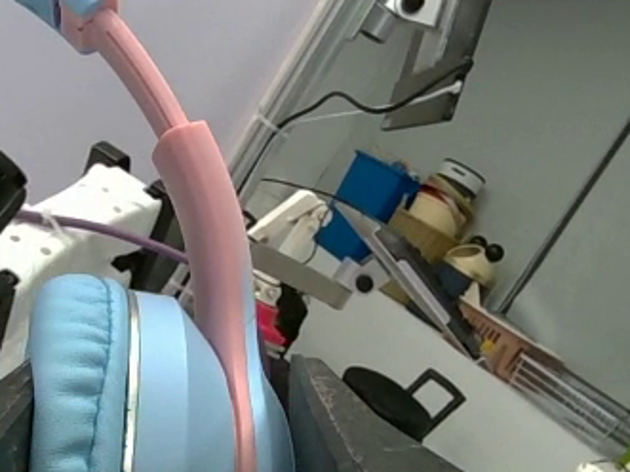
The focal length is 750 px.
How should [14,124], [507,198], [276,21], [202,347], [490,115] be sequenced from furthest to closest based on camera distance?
1. [490,115]
2. [507,198]
3. [276,21]
4. [14,124]
5. [202,347]

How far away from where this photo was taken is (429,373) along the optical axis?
2319 millimetres

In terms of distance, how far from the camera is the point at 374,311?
2750mm

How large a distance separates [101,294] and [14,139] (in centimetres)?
64.7

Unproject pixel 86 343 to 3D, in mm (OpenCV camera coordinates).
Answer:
(-38, 18, 119)

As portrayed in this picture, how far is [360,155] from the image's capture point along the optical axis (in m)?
3.232

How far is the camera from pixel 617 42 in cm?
279.2

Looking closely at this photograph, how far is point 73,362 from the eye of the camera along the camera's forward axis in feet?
0.383

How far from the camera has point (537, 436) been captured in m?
2.086

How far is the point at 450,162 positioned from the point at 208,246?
9.539 feet

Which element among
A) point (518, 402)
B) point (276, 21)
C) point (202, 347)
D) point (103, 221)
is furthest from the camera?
point (518, 402)

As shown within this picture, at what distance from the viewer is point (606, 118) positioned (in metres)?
2.692

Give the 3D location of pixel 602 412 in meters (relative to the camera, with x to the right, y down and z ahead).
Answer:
(0.794, 0.495, 2.183)

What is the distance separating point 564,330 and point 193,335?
2491 mm

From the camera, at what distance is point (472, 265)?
2.706 m

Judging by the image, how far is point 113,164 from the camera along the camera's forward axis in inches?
23.14

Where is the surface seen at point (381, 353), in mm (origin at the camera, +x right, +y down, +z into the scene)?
(225, 408, 2628)

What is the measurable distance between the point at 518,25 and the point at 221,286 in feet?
10.678

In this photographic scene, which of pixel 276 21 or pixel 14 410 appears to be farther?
pixel 276 21

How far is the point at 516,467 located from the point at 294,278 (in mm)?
1422

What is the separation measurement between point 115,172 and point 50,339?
47.5 centimetres

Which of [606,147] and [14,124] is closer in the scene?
[14,124]

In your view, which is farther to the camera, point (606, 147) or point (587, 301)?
point (606, 147)
